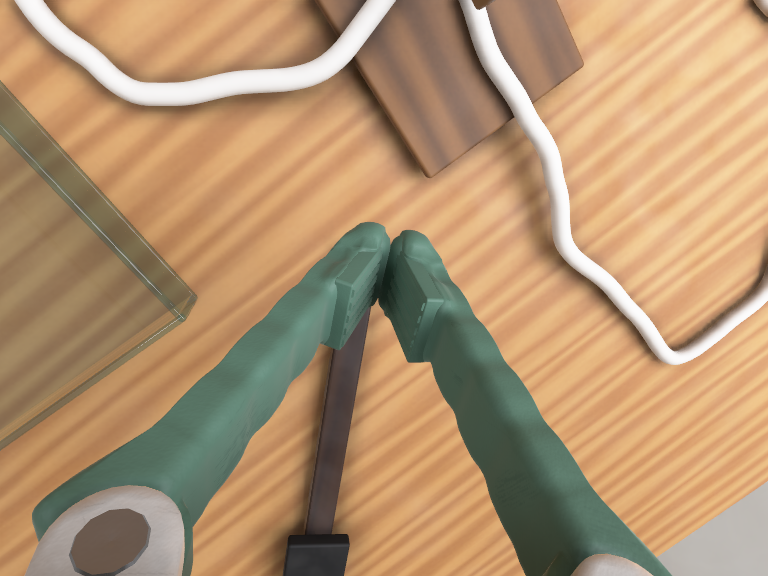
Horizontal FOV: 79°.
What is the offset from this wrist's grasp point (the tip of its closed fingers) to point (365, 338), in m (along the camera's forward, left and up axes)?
(0.091, 0.011, -0.039)

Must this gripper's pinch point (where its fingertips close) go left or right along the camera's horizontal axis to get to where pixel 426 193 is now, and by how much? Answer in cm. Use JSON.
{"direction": "right", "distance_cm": 2.4}

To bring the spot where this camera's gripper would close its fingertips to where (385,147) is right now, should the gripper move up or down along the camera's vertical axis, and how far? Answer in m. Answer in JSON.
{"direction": "up", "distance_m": 0.065}

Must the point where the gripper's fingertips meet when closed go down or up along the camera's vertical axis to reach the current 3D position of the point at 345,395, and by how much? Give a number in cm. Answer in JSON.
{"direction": "down", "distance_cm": 7.4}

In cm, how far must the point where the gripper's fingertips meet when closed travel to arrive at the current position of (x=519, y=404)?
8.4

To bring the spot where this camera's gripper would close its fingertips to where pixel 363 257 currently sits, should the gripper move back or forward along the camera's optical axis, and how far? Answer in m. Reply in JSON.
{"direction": "back", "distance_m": 0.027}

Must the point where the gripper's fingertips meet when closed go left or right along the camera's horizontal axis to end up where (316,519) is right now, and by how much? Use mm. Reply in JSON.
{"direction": "left", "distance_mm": 44}

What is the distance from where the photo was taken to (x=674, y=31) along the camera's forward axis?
0.841 feet

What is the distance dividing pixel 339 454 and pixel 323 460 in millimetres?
10

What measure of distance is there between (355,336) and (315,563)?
6.18 inches

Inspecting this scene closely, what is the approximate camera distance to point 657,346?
31.2cm

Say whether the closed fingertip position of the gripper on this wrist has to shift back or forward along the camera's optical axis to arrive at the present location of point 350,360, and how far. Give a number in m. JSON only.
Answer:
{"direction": "forward", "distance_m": 0.093}

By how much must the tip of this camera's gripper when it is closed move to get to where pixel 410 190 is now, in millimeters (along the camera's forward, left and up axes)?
(80, -14, 45)

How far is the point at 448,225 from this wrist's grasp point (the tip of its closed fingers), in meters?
0.101

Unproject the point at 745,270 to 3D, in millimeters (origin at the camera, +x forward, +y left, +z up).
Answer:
(318, -249, 12)

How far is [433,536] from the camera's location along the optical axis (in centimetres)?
34.1

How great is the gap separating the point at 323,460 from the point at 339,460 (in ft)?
0.033

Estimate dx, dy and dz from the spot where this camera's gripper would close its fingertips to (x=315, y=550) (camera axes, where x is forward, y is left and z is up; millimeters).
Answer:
(120, 44, -177)

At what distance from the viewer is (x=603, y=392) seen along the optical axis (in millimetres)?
329

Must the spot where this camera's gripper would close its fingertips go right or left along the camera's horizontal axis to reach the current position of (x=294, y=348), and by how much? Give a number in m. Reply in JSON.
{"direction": "left", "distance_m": 0.023}
